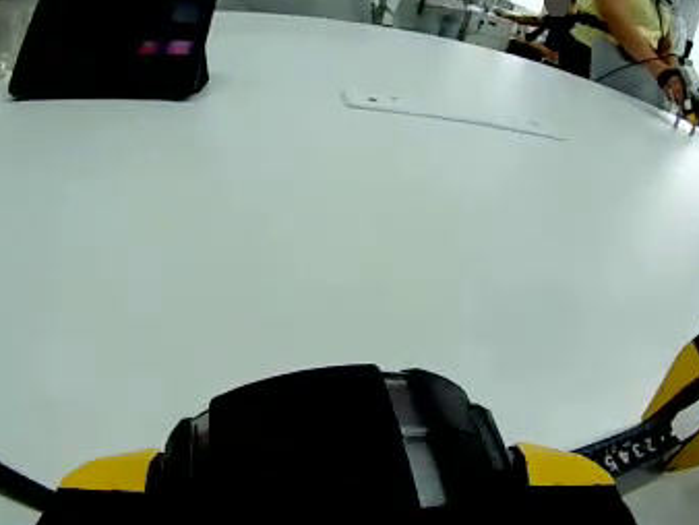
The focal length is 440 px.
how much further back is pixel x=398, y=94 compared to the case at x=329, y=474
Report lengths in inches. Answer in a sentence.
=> Depth-wise, pixel x=398, y=94 exceeds the case at x=329, y=474 by 17.9in.
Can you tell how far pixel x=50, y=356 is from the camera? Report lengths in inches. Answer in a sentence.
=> By my estimate, pixel x=50, y=356 is 6.3in from the camera.
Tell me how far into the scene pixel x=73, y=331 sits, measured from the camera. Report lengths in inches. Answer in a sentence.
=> Pixel x=73, y=331 appears at a camera distance of 6.9in.
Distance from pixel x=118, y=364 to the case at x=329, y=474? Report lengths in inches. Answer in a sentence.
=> The direct distance between the case at x=329, y=474 and pixel x=118, y=364 works out to 5.4in.
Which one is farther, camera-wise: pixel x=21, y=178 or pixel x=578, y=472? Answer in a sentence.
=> Of pixel x=21, y=178 and pixel x=578, y=472, the one with the larger depth is pixel x=21, y=178.
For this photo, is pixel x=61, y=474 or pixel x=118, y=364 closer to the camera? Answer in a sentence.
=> Of the two, pixel x=61, y=474 and pixel x=118, y=364, the one nearest the camera is pixel x=61, y=474.
